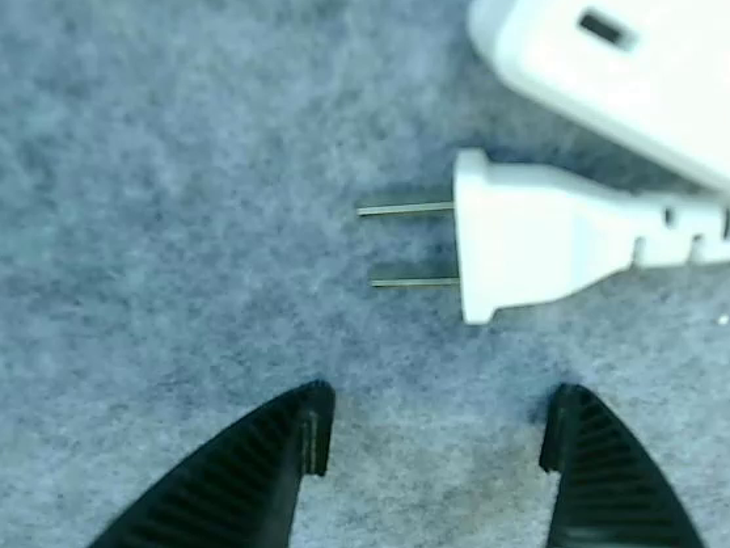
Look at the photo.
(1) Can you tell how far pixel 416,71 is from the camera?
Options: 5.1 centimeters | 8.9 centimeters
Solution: 8.9 centimeters
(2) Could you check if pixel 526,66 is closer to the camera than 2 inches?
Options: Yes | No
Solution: No
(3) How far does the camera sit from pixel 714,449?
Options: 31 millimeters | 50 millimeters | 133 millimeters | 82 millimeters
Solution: 133 millimeters
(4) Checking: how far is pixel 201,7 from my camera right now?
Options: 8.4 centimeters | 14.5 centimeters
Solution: 8.4 centimeters
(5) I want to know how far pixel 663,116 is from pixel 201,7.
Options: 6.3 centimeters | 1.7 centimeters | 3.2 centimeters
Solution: 6.3 centimeters
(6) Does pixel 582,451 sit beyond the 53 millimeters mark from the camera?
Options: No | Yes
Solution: Yes
